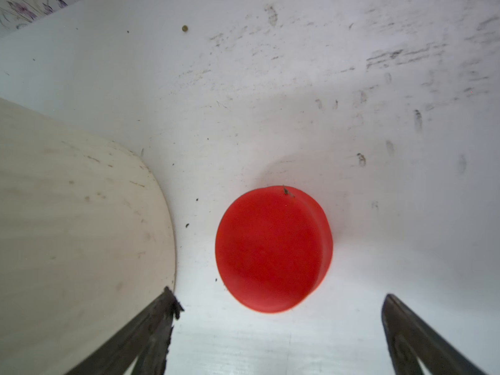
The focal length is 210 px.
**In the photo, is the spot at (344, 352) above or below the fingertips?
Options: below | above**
below

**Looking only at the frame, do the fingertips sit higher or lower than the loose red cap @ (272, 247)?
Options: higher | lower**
lower

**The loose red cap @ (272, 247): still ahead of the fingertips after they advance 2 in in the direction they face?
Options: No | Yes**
No

